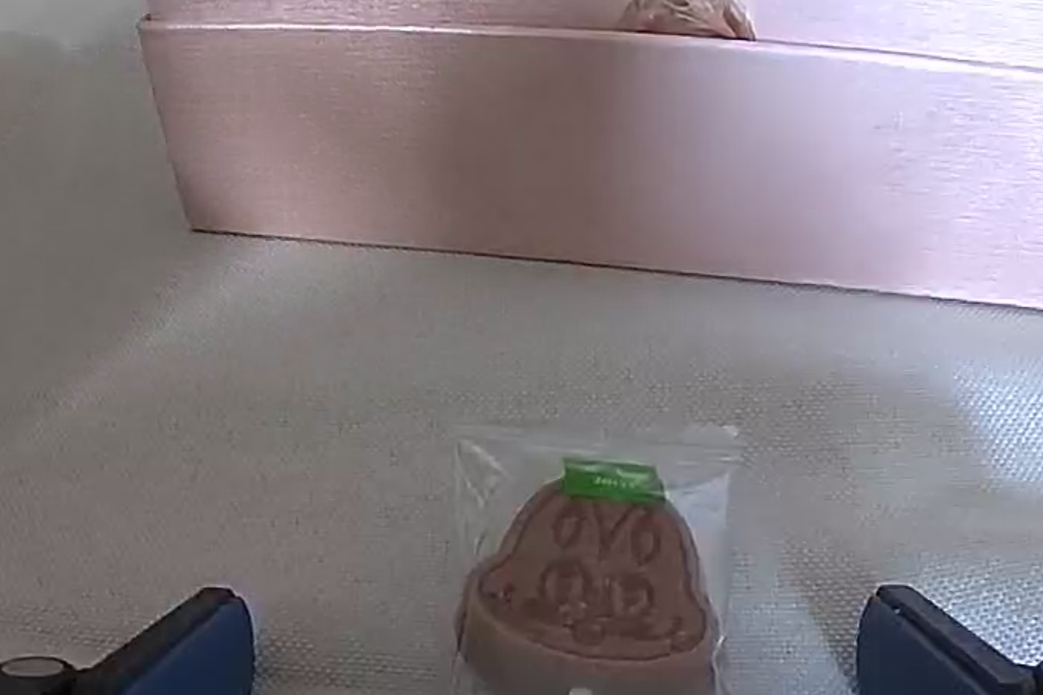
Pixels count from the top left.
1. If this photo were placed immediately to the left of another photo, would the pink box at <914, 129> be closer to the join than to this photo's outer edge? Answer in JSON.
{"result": "yes"}
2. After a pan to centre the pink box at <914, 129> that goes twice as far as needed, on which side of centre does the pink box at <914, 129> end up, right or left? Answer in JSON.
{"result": "left"}
